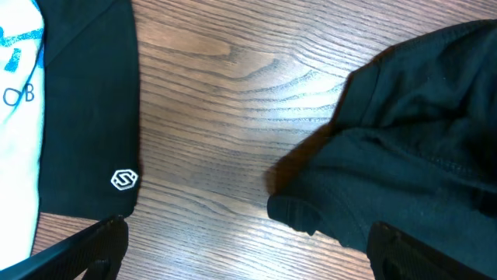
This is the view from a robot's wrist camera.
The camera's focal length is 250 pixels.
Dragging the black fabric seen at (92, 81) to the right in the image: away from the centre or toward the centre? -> Toward the centre
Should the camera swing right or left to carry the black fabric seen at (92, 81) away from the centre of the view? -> Right
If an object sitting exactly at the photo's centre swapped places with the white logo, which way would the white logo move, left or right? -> Right
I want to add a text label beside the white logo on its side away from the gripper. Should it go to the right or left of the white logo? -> Left
